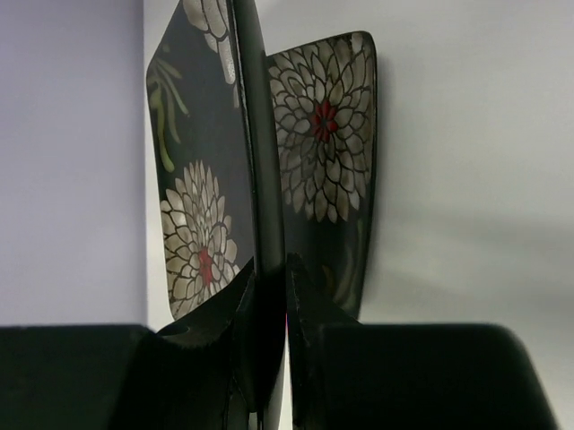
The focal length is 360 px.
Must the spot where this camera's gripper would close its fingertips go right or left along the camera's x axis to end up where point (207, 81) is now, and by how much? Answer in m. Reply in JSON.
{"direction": "left", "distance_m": 0.032}

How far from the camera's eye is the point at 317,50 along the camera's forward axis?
22.6 cm

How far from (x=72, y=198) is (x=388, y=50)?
46.5 cm

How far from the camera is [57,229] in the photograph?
48.6cm

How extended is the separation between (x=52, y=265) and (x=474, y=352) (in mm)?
573

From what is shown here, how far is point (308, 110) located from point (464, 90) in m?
0.102

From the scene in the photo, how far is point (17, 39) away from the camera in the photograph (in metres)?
0.433

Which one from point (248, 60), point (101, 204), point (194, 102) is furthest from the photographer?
point (101, 204)

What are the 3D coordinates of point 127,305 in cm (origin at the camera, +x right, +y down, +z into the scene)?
(-25.6, 13.9, 56.0)

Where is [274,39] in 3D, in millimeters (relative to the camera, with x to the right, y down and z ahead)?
(-12, -148, 293)

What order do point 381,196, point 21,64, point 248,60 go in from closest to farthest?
point 248,60 → point 381,196 → point 21,64

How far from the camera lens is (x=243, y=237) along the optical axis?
0.160 metres

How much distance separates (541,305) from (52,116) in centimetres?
55.5

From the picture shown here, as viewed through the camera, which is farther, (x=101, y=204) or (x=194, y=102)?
(x=101, y=204)

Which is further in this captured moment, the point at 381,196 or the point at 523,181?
the point at 381,196

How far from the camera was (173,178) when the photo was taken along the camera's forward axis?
0.236 meters

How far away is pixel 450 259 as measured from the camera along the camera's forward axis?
0.621 ft

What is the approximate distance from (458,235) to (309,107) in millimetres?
130

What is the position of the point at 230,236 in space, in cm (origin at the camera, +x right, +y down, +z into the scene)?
(-2.8, 0.9, 17.4)

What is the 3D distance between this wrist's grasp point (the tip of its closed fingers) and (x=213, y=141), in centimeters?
6.9

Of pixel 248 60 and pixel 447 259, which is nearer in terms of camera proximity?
pixel 248 60

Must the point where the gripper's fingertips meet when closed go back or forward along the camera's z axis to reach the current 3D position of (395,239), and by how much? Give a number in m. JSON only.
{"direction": "forward", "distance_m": 0.066}

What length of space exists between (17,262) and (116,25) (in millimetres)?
353

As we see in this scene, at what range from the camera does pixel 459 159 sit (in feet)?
0.605

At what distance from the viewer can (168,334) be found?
71 millimetres

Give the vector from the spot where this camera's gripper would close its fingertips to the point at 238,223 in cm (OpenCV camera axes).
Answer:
(-1.8, -1.6, 1.4)

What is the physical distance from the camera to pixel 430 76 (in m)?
0.194
